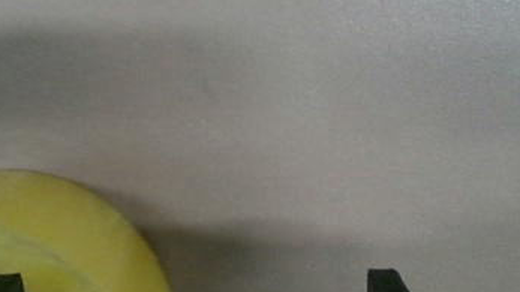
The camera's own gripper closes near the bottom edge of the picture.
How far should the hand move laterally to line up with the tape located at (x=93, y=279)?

left 2.7 centimeters

